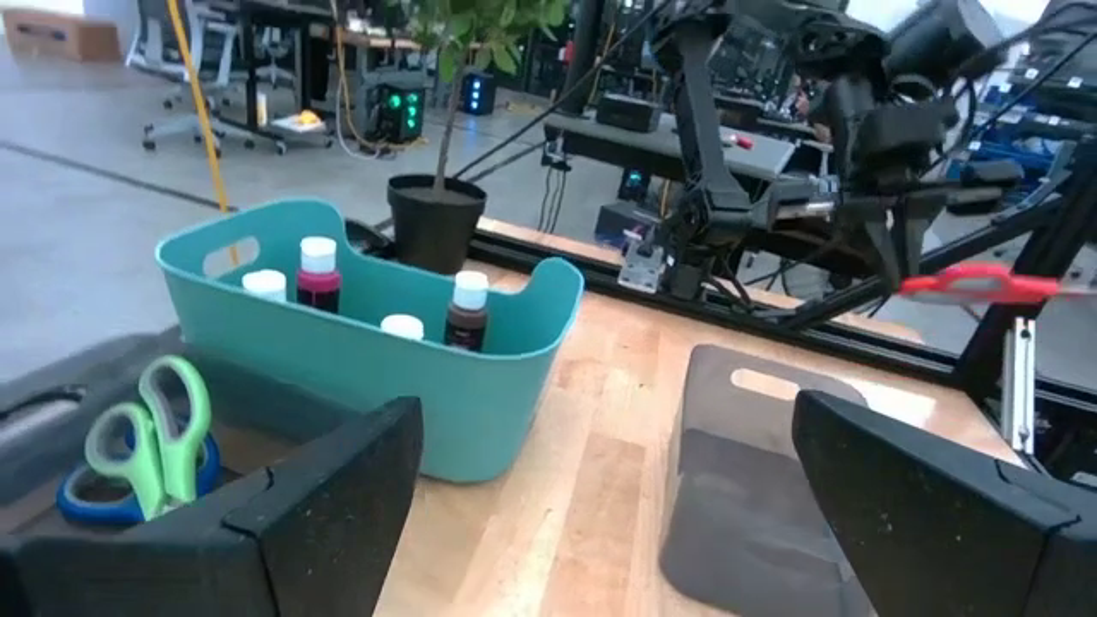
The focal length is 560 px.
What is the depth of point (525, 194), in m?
4.041
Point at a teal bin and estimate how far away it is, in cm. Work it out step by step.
Location: (371, 350)
Endpoints: (167, 287), (545, 380)
Size in the image = √((545 − 167)² + (380 − 287)²) = 389 px
Physical size ≈ 24.0 cm
Distance = focal length × physical size ÷ size in the image = 560 × 24.0 ÷ 389 = 34.6 cm
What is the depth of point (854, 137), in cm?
45.0
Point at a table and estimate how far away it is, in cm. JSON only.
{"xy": [583, 463], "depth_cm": 42.8}
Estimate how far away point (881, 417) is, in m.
0.090
